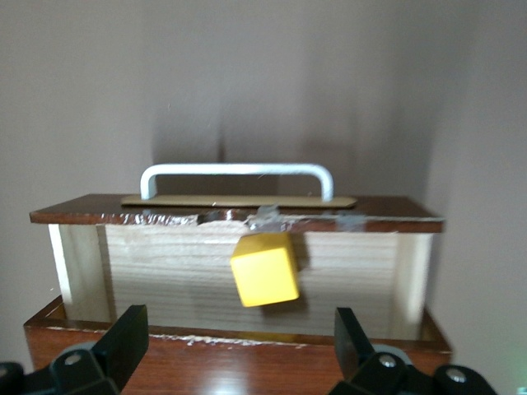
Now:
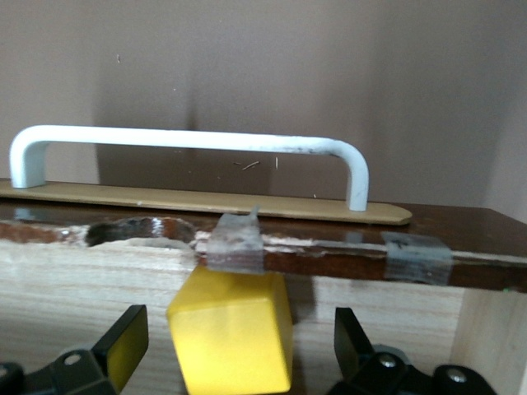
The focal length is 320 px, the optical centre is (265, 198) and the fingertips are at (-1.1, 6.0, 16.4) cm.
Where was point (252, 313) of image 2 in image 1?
[275, 256]
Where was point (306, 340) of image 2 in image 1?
[307, 280]
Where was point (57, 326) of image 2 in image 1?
[153, 283]
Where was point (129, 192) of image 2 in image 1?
[203, 198]
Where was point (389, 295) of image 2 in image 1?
[353, 250]
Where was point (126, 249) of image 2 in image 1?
[196, 232]
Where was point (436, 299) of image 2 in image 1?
[381, 251]
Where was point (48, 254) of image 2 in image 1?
[148, 238]
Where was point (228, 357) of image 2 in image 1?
[264, 282]
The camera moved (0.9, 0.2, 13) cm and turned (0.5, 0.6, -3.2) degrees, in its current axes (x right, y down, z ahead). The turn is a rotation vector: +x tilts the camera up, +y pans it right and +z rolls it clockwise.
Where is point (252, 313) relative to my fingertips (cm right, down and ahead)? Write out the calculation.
In image 1: (275, 256)
Lens distortion: small
With the camera's turn undone = (275, 256) rotated by (-0.5, -0.6, 3.2) degrees = (268, 259)
Shift in y = 259 - 313 = -54 px
Pixels from centre = 259 - 198 = 61 px
Depth = (focal length * move down - pixels from centre * move ahead) / shift = (320 * 0.2 - 61 * 13) / (-54) = (64 - 793) / (-54) = -729 / (-54) = 13.5 cm
Right of the camera = (x - centre x) * depth / focal length = (252 - 265) * 13.5 / 320 = -0.5 cm
Down from the camera = (y - centre y) * depth / focal length = (313 - 198) * 13.5 / 320 = 4.9 cm
Offset = (right, down, depth) - fingertips = (-0.5, 4.9, 13.5) - (-1.1, 6.0, 16.4) = (0.6, -1.1, -2.9) cm
Would closing now pinch that exact spot? maybe
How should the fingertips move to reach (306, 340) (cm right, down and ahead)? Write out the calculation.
In image 1: (307, 280)
Lens distortion: small
With the camera's turn undone = (307, 280) rotated by (-0.5, -0.6, 3.2) degrees = (299, 285)
Shift in y = 285 - 340 = -55 px
Pixels from centre = 285 - 198 = 87 px
Depth = (focal length * move down - pixels from centre * move ahead) / shift = (320 * 0.2 - 87 * 13) / (-55) = (64 - 1131) / (-55) = -1067 / (-55) = 19.4 cm
Right of the camera = (x - centre x) * depth / focal length = (306 - 265) * 19.4 / 320 = 2.5 cm
Down from the camera = (y - centre y) * depth / focal length = (340 - 198) * 19.4 / 320 = 8.6 cm
Offset = (right, down, depth) - fingertips = (2.5, 8.6, 19.4) - (-1.1, 6.0, 16.4) = (3.6, 2.6, 3.0) cm
Would closing now pinch that exact spot? no
